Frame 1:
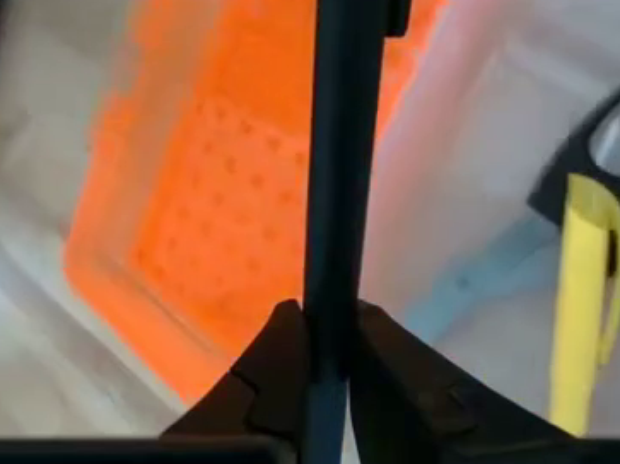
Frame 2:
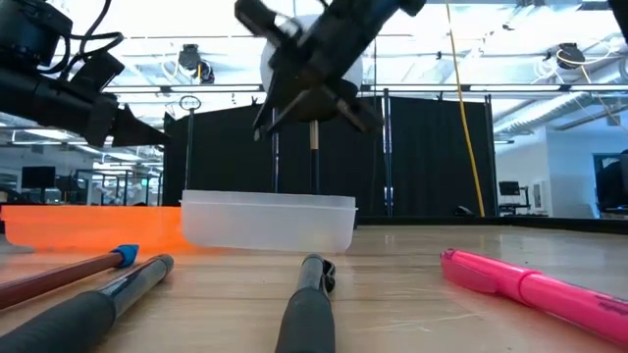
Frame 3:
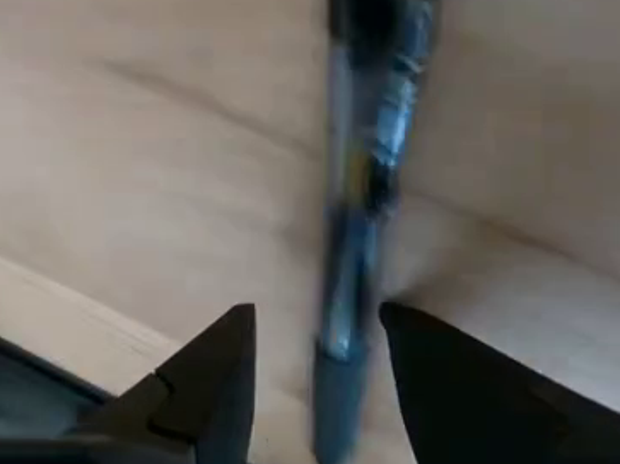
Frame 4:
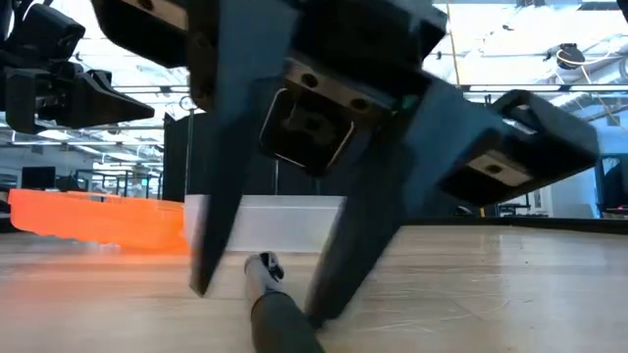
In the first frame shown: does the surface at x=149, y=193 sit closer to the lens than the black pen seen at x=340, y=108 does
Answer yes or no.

no

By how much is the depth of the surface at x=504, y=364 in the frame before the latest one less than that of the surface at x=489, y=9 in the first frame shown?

109 mm

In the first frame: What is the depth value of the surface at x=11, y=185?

351 mm

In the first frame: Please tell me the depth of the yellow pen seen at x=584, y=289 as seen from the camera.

168 mm

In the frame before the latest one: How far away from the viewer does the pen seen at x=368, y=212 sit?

91 mm

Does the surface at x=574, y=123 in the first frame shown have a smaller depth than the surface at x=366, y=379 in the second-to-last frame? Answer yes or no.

no

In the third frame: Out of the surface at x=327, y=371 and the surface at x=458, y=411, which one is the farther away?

the surface at x=327, y=371

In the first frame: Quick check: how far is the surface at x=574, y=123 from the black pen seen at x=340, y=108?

123 mm

